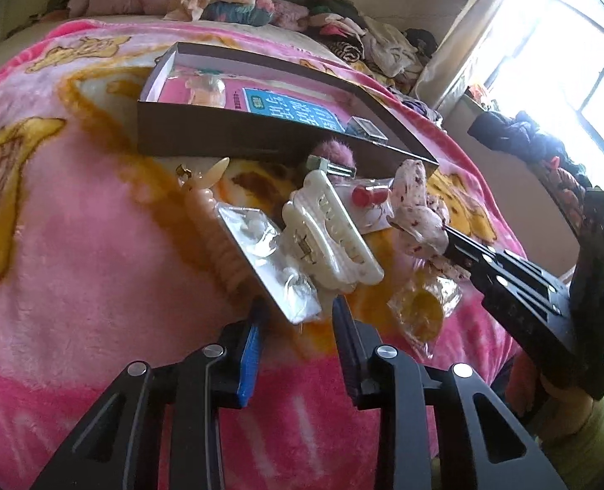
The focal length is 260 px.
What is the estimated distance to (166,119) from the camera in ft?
0.429

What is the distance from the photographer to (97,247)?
0.322 ft

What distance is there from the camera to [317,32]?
4.050ft

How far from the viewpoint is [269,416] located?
0.094 meters

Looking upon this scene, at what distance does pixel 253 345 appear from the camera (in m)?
0.086

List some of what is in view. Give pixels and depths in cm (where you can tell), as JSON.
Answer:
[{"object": "wrapped yellow bangle", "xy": [422, 310]}, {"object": "clear earring packet", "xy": [266, 252]}, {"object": "red bead", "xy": [368, 198], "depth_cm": 18.3}, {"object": "peach ribbed clip", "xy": [216, 223], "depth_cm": 11.8}]

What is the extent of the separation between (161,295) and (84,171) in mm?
102

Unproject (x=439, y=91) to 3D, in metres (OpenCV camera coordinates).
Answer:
(0.990, -1.090, 1.396)

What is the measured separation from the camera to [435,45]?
4.559 feet

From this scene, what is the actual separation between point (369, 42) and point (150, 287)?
188.2 cm

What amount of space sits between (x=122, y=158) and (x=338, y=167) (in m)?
0.153

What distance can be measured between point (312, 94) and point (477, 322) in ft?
1.193

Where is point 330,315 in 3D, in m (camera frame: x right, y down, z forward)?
(0.016, 0.039, 0.137)

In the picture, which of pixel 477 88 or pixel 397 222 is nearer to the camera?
pixel 397 222

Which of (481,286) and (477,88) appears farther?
(477,88)

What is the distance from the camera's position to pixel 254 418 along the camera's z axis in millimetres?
92

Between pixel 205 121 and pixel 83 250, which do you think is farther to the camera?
pixel 205 121

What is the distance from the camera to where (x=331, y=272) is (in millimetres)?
132
